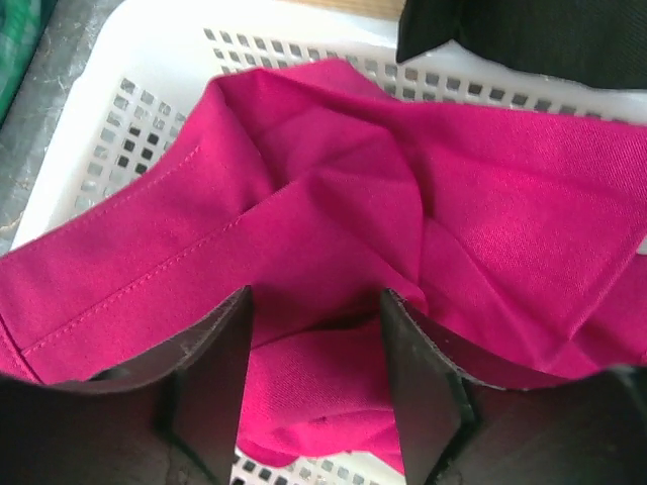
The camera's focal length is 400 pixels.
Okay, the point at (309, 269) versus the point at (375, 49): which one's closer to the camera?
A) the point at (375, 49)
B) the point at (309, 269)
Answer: B) the point at (309, 269)
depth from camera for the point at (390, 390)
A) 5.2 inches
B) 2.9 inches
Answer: A) 5.2 inches
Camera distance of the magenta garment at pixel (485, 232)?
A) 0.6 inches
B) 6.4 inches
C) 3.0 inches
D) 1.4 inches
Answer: B) 6.4 inches
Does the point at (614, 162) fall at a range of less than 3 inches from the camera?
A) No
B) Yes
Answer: A) No
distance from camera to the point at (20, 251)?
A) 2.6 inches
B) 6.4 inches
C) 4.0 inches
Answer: B) 6.4 inches
